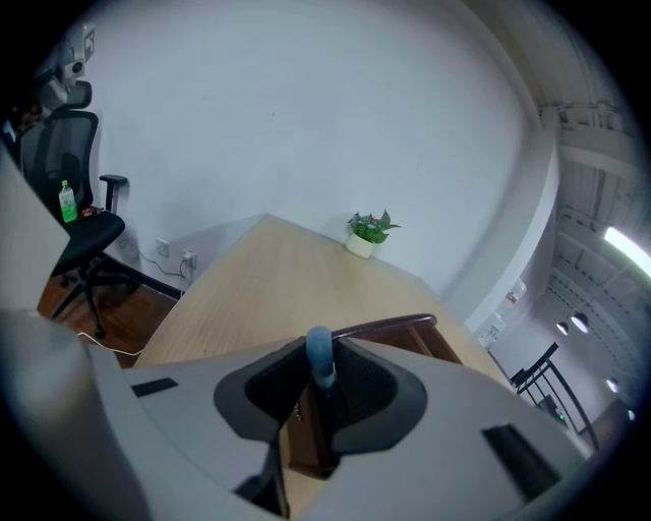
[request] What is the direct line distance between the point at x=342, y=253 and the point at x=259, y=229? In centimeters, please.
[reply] About 32.0 centimeters, straight-line.
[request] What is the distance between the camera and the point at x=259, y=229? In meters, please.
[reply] That's 0.462 meters.
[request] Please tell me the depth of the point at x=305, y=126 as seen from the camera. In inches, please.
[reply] Depth: 19.5 inches.
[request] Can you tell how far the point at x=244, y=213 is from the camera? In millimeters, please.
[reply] I'd say 637 millimeters.
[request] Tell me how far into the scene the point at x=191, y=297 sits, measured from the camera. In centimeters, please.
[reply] Around 16.7 centimeters.
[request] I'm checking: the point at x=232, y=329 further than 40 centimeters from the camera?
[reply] no
